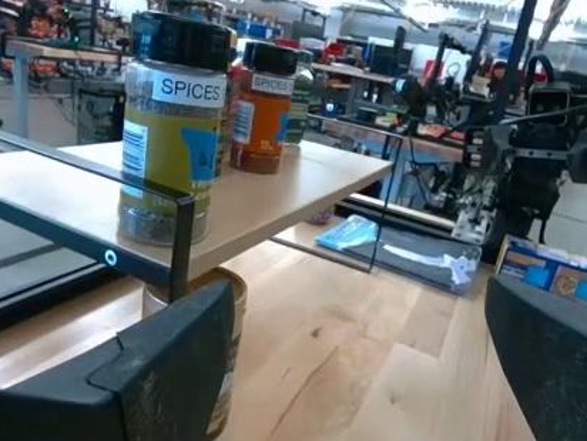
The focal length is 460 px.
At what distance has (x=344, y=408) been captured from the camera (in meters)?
0.36

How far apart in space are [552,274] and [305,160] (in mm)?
383

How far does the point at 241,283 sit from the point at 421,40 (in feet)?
13.74

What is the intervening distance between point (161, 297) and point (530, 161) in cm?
49.5

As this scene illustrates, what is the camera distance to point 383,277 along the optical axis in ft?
1.97

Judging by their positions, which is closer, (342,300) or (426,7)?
(342,300)

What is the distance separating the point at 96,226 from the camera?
0.24 meters

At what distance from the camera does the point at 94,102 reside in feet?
12.08

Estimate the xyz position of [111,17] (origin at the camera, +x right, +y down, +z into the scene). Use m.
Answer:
(-1.533, -1.712, 3.947)

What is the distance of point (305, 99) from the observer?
0.54 m

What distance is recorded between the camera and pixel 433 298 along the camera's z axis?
56.4cm

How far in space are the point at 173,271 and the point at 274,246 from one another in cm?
43.2

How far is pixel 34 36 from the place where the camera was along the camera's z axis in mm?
3454

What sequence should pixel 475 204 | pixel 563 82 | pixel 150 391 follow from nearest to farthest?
1. pixel 150 391
2. pixel 563 82
3. pixel 475 204

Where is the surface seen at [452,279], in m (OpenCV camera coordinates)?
(0.214, 0.078, 0.610)

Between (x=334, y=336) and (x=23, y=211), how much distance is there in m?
0.30

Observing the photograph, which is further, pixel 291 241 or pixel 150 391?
pixel 291 241

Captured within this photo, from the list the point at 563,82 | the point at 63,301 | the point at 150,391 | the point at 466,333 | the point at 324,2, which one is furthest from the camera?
the point at 324,2

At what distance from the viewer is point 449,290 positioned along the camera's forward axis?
0.59 m

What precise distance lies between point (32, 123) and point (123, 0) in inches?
51.96

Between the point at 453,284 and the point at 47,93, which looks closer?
the point at 453,284

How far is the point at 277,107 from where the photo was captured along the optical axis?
383mm

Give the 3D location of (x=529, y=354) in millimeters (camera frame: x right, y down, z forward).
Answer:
(45, 26, 85)
